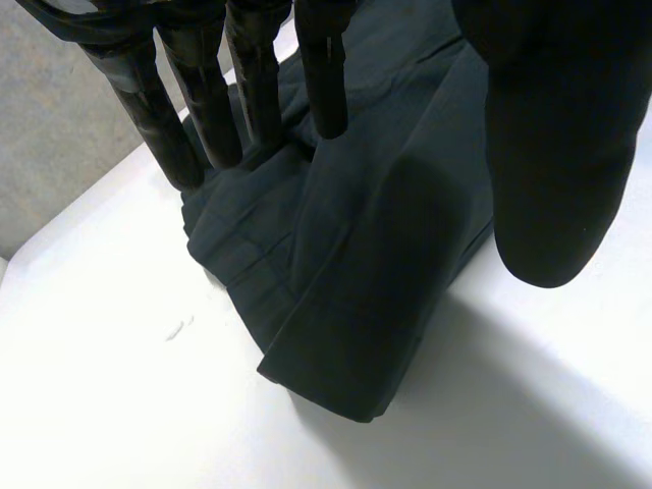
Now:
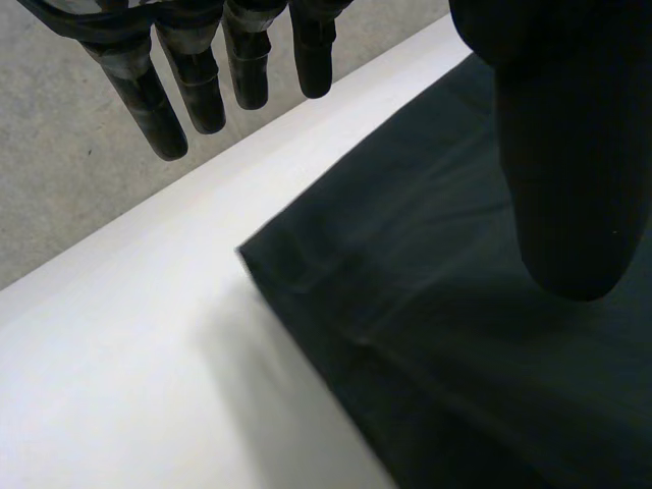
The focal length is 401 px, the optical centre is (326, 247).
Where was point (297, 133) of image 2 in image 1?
[290, 46]
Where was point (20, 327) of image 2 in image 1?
[91, 223]
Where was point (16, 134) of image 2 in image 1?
[57, 72]
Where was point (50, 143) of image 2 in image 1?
[84, 77]
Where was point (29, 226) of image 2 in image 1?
[80, 151]
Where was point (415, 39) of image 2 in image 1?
out of view
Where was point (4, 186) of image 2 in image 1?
[56, 118]
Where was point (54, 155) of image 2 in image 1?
[89, 87]
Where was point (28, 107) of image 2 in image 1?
[61, 47]
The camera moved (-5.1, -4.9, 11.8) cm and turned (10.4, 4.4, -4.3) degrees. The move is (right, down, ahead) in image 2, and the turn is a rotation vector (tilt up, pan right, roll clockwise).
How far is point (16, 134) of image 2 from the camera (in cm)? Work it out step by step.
In image 1: (57, 72)
Lens distortion: small
With the camera's turn undone = (57, 72) rotated by (-10.4, -4.4, 4.3) degrees = (41, 126)
Parallax in x = 41 - 16 = 25 px
Pixels from centre = 41 - 326 = -285 px
Depth = (focal length * move right - pixels from centre * move ahead) / parallax = (401 * (-5.1) - (-285) * 11.8) / 25 = (-2045.1 - (-3363)) / 25 = 1317.9 / 25 = 52.7 cm
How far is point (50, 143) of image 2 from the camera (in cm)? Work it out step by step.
In image 1: (84, 77)
Lens distortion: small
With the camera's turn undone = (84, 77) rotated by (-10.4, -4.4, 4.3) degrees = (68, 134)
Parallax in x = 68 - 50 = 18 px
Pixels from centre = 68 - 326 = -258 px
Depth = (focal length * move right - pixels from centre * move ahead) / parallax = (401 * (-5.1) - (-258) * 11.8) / 18 = (-2045.1 - (-3044.4)) / 18 = 999.3 / 18 = 55.5 cm
